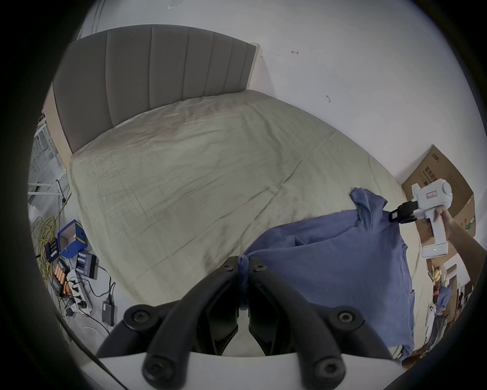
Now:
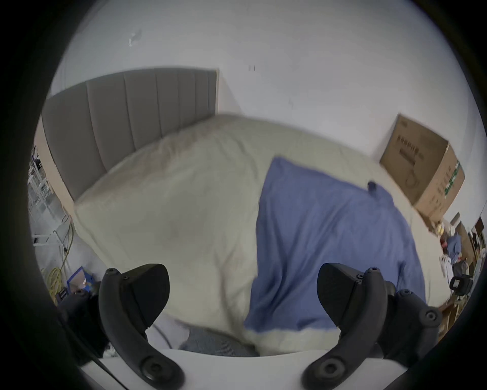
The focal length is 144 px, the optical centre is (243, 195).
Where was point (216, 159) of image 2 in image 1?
[237, 134]
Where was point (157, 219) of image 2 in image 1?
[149, 190]
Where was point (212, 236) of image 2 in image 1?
[209, 226]
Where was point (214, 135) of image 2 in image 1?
[240, 109]
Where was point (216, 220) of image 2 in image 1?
[220, 207]
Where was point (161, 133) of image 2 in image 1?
[182, 96]
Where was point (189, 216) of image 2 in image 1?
[187, 194]
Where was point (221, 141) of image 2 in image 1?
[247, 117]
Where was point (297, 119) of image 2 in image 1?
[330, 117]
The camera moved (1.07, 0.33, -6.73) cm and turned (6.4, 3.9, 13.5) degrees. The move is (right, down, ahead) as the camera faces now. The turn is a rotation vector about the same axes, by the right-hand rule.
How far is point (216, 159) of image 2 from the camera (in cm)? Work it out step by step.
In image 1: (237, 134)
Lens distortion: small
Corrected for the turn = (237, 134) rotated by (-6.4, -3.9, -13.5) degrees = (216, 156)
Shift in y = 156 - 159 = -3 px, too small to triangulate
Depth: about 47.5 cm
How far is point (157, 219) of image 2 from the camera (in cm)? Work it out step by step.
In image 1: (149, 190)
Lens distortion: too large to triangulate
Depth: about 27.1 cm
